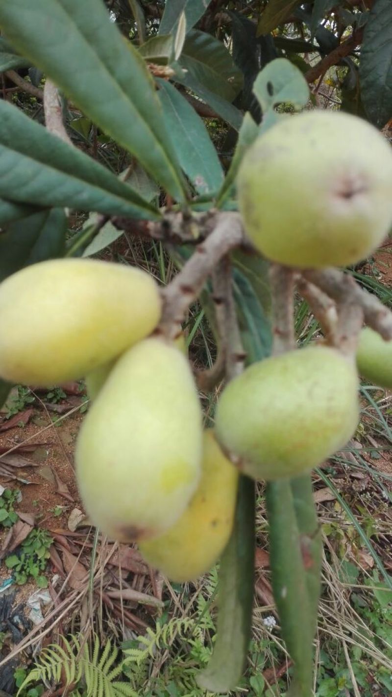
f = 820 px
What depth would a depth sensor at the camera report for the green leaf seen at x=234, y=598?
a: 0.250 m
b: 2.253 m
c: 1.082 m
d: 0.520 m
Answer:
a
Would the pale yellow fruit seen at x=141, y=444 make it through a 0.07 m-wide passage?
a: No
b: Yes
Answer:
b
Width of the fruit stem seen at x=198, y=272 please. Use m.
Answer:
0.007 m.
Determine the length of the fruit stem seen at x=198, y=272.
a: 0.023 m
b: 0.037 m
Answer:
b
Estimate the distance that separates the green leaf seen at x=234, y=598 and the dark green leaf seen at x=308, y=539.
a: 0.031 m
b: 0.046 m
Answer:
a
Where along the depth axis is the fruit stem seen at x=198, y=272, counting from the camera?
a: 0.354 m
b: 0.589 m
c: 0.213 m
Answer:
c
I'd like the distance from the camera to the pale yellow fruit seen at x=141, y=444.
a: 0.188 m
b: 0.099 m
c: 0.052 m
Answer:
a
